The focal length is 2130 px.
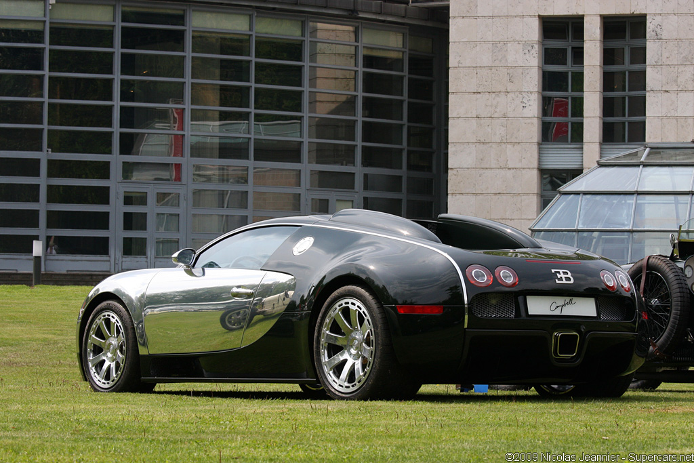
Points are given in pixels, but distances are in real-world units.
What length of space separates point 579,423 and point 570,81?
5617 centimetres

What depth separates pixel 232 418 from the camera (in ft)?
34.3

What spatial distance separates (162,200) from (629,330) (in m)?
54.5

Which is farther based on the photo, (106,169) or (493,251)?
(106,169)

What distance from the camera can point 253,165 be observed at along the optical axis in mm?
68812

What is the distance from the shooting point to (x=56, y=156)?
65.5m

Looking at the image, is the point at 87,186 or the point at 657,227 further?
the point at 87,186

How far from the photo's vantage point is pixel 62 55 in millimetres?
65875

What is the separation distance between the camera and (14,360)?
73.3 feet

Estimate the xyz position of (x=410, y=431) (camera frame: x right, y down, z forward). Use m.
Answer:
(0.28, 0.87, 9.31)

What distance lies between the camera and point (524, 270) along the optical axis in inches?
492

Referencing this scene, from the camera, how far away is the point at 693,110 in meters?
63.3

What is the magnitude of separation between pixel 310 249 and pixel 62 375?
542 cm

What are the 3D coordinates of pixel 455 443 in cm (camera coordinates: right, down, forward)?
(44, 85, 862)

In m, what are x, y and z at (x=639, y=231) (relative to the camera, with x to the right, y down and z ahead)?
(6.43, 0.00, 46.87)

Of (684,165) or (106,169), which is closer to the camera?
(684,165)

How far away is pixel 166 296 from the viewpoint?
49.3ft

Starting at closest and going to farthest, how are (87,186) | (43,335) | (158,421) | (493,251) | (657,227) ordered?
(158,421)
(493,251)
(43,335)
(657,227)
(87,186)

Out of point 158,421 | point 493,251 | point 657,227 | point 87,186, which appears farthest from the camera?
point 87,186

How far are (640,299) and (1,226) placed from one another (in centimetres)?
5350

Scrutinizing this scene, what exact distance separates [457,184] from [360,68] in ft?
23.8

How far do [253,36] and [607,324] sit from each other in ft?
184

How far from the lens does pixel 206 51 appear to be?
6769 cm
